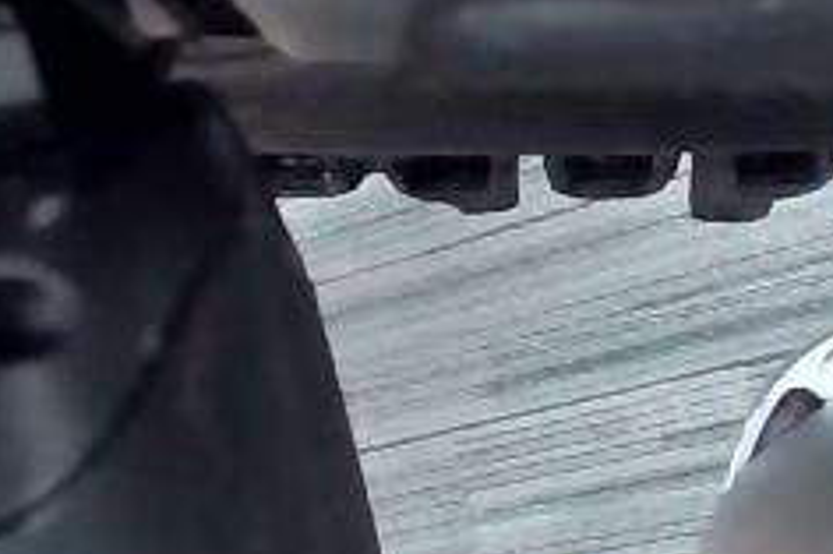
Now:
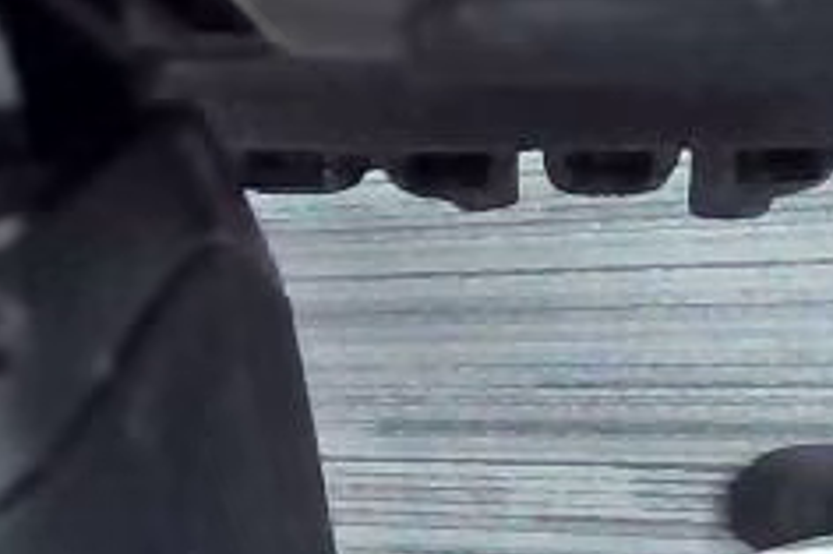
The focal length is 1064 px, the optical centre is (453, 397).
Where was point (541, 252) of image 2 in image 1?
hidden
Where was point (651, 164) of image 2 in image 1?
on the gripper
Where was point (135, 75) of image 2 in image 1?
on the gripper
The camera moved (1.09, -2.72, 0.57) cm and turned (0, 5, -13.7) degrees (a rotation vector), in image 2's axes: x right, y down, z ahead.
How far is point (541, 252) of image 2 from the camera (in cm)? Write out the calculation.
Same point in image 1: hidden, so can't triangulate
Depth ≈ 65.7 cm
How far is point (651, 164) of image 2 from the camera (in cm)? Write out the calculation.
Same point in image 1: it moves with the camera, so can't triangulate
Depth ≈ 9.6 cm
